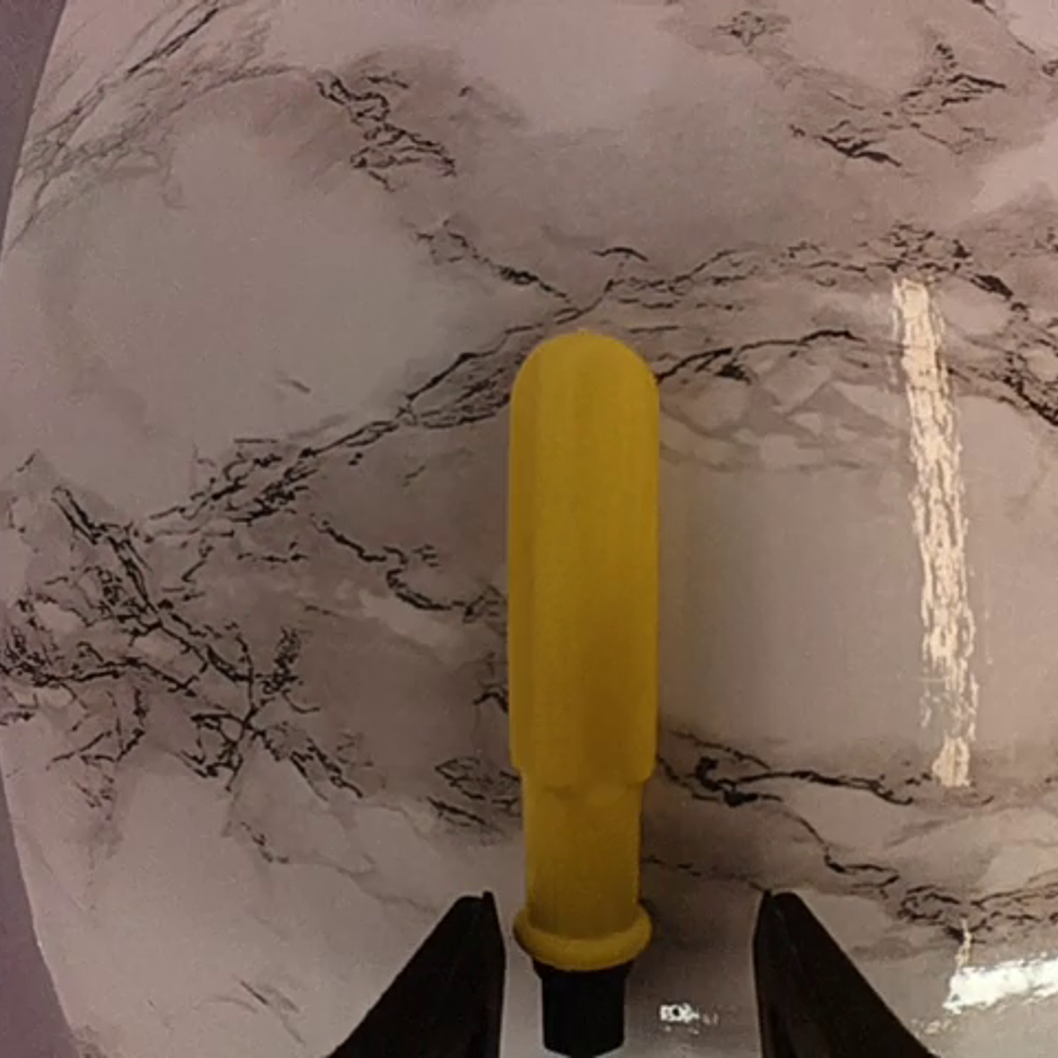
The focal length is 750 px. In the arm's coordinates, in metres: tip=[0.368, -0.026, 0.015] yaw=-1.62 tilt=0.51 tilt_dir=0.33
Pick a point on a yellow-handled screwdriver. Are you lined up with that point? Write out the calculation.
Yellow-handled screwdriver: pixel (585, 446)
Going straight down, the gripper lands at: (627, 931)
Error right in the picture ≈ -0.001 m
Error up in the picture ≈ 0.064 m
Picture right, in the arm's axes = (cos(yaw), sin(yaw)) = (cos(-1.62), sin(-1.62)) = (-0.049, -0.999)
Picture up, in the arm's axes = (-sin(yaw), cos(yaw)) = (0.999, -0.049)
Move = error right · picture right + error up · picture up = -0.001 · (-0.049, -0.999) + 0.064 · (0.999, -0.049) = (0.064, -0.002) m
New position = tip + move = (0.368, -0.026) + (0.064, -0.002) = (0.432, -0.028) m
Distance to move = √(0.064² + (-0.002)²) = 0.064 m
Lined up (within 0.02 m)? 0.064 ≥ 0.02, so no
